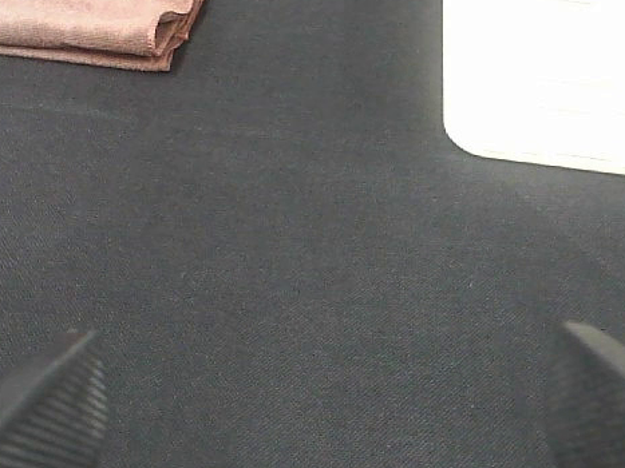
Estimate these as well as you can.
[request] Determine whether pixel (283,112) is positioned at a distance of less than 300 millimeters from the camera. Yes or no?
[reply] No.
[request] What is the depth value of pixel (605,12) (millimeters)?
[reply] 366 millimeters.
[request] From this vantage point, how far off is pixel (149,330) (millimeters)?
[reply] 393 millimeters.
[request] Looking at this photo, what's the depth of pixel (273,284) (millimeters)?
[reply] 415 millimeters.
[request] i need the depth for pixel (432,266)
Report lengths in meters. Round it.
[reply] 0.43 meters.
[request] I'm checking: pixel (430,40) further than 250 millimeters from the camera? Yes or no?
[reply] Yes.
